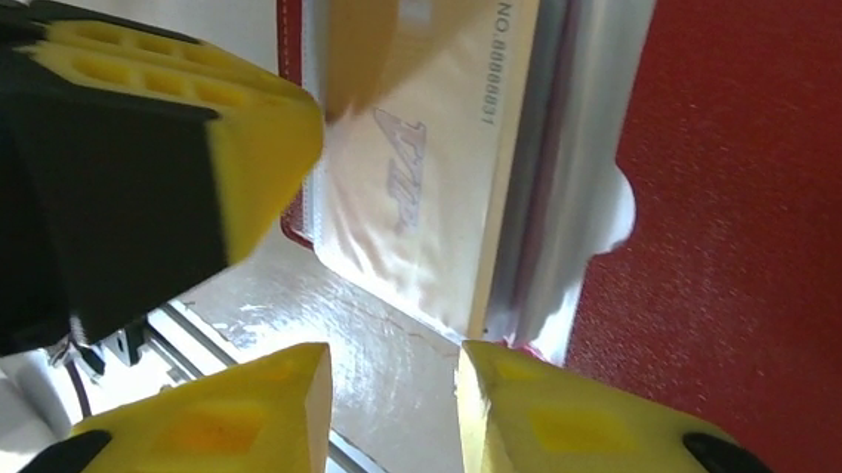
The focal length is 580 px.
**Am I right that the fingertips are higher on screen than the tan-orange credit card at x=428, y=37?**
no

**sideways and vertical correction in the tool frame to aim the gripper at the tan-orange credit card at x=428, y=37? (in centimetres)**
0.7 to the right and 4.1 up

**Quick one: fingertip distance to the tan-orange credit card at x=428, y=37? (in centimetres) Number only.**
6.7

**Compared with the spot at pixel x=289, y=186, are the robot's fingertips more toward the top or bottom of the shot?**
bottom

